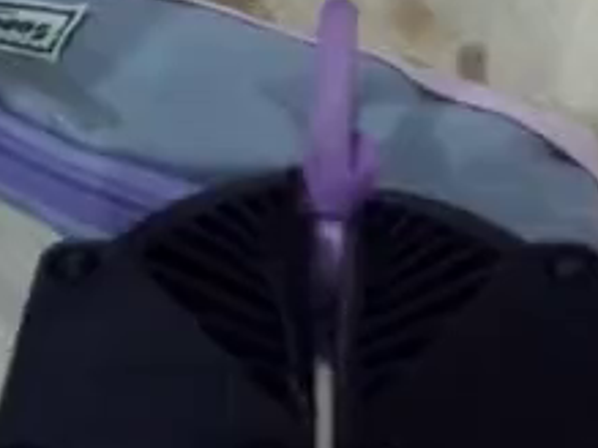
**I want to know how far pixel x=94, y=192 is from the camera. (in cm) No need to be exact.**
About 22cm from the camera.

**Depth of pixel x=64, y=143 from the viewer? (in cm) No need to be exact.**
Its depth is about 23cm.

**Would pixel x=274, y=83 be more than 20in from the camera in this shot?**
No

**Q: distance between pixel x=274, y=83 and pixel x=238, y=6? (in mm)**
approx 76mm

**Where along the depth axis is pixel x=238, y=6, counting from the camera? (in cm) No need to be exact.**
Somewhere near 30cm.

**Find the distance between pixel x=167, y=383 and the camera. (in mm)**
It's 125mm away.

